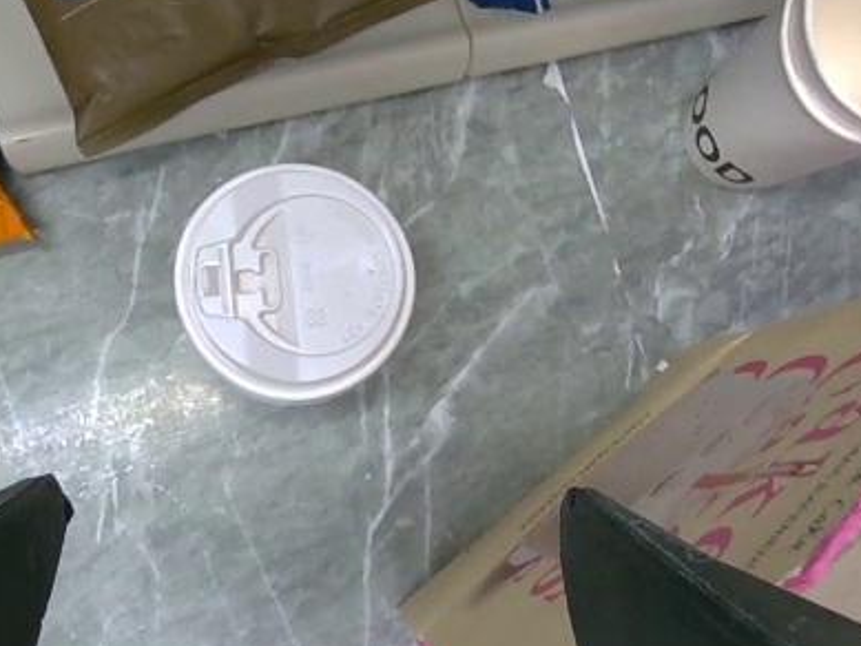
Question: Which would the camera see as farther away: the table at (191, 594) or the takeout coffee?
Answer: The table.

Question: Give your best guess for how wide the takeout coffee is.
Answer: 0.087 m.

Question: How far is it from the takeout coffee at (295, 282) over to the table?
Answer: 0.182 m.

